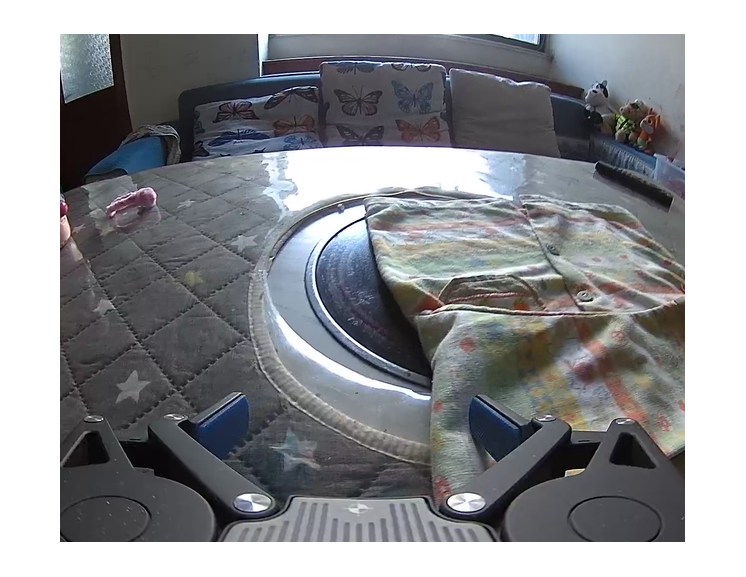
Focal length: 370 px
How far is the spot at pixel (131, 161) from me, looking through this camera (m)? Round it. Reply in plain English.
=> About 1.09 meters.
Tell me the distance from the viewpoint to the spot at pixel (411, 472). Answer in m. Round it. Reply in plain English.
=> 0.15 meters, roughly.
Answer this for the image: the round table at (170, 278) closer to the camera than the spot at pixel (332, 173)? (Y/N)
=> Y
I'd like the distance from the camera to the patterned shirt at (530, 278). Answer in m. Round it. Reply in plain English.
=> Roughly 0.26 meters.
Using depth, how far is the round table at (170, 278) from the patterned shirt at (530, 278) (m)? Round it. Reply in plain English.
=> Approximately 0.28 meters.
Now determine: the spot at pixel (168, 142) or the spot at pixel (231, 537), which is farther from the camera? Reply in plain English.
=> The more distant is the spot at pixel (168, 142).
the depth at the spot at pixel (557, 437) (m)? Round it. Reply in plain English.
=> Maybe 0.08 meters.
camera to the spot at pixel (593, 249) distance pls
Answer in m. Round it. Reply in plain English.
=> Estimated at 0.31 meters.
